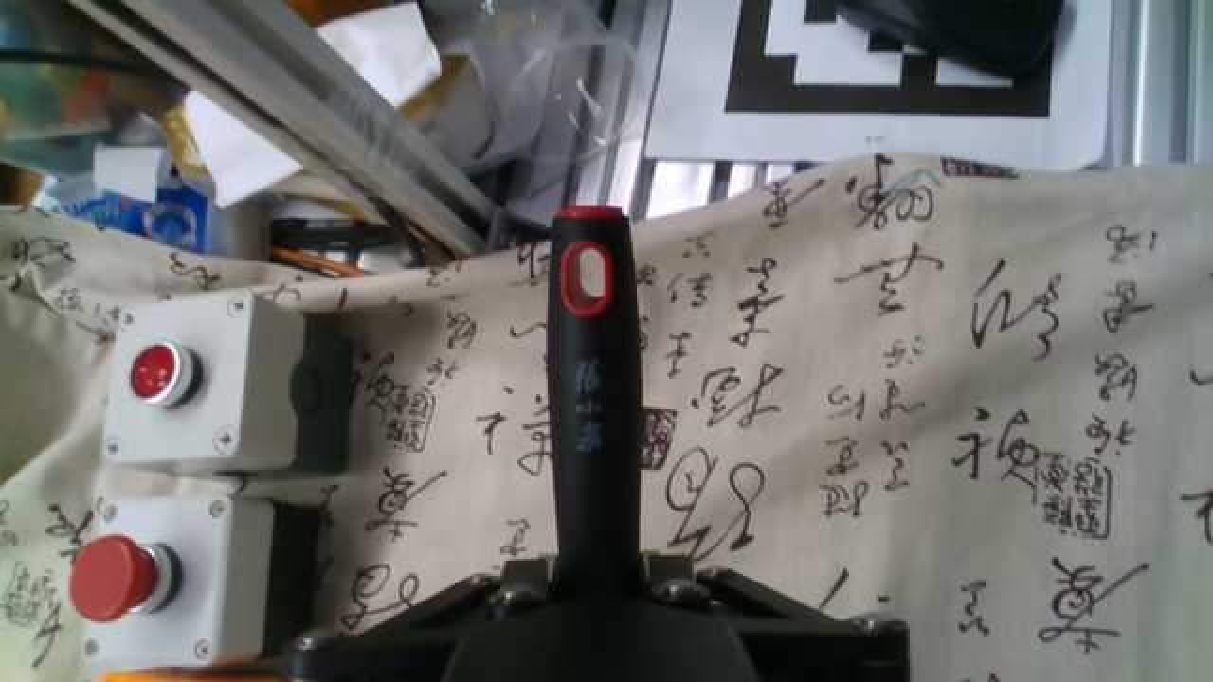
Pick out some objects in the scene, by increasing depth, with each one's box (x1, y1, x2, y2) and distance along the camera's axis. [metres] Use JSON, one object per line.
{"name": "grey box with red button", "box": [70, 496, 318, 671], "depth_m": 0.368}
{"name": "grey box with red button", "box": [100, 292, 353, 476], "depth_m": 0.378}
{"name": "white paper", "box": [186, 4, 442, 206], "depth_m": 0.394}
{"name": "white paper", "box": [646, 0, 1111, 170], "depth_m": 0.444}
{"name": "white paper", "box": [93, 146, 172, 203], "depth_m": 0.449}
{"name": "clear plastic bag", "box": [470, 0, 644, 165], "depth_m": 0.466}

